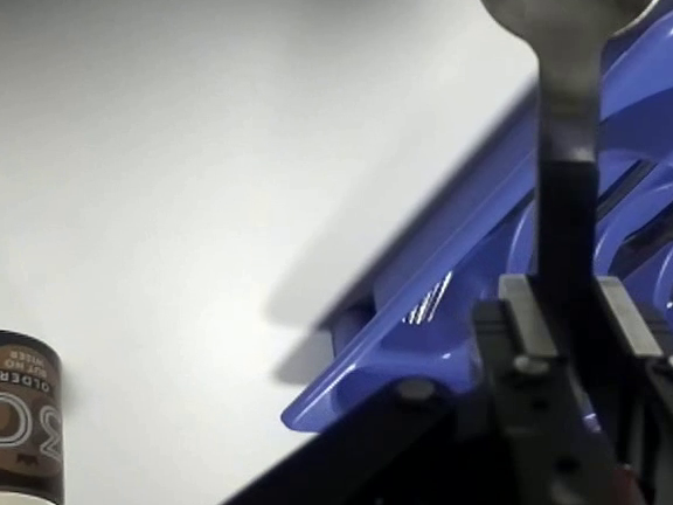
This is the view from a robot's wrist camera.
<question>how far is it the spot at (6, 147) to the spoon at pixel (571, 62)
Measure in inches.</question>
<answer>10.1</answer>
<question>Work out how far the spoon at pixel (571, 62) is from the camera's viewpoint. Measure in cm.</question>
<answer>15.2</answer>
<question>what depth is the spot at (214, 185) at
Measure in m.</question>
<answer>0.379</answer>
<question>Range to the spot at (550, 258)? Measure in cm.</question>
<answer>15.8</answer>
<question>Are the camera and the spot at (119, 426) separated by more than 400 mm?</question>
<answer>Yes.</answer>
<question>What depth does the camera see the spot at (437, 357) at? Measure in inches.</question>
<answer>18.5</answer>
